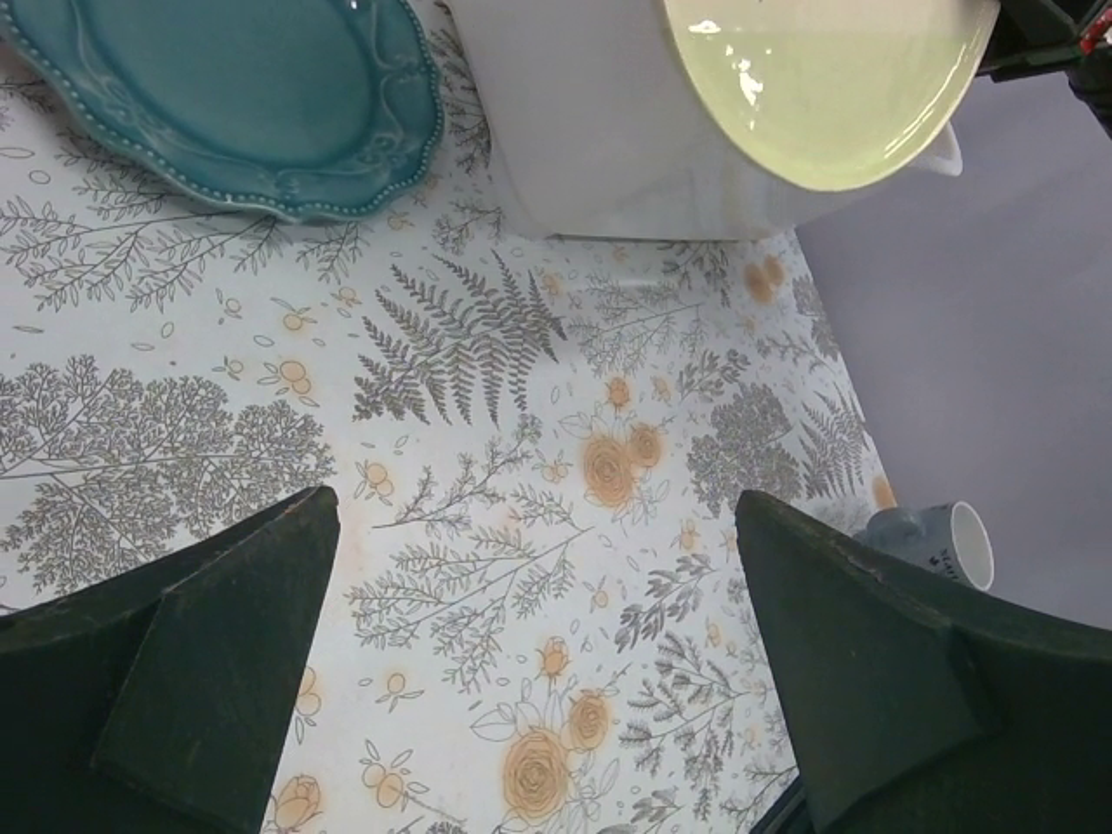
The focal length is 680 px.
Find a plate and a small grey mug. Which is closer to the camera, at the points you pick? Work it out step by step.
Plate: at (291, 108), depth ≈ 33.2 cm
Small grey mug: at (940, 539), depth ≈ 50.9 cm
Depths: 33.2 < 50.9
Closer: plate
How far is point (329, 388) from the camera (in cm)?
31.5
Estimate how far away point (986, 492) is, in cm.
64.6
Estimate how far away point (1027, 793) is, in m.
0.064
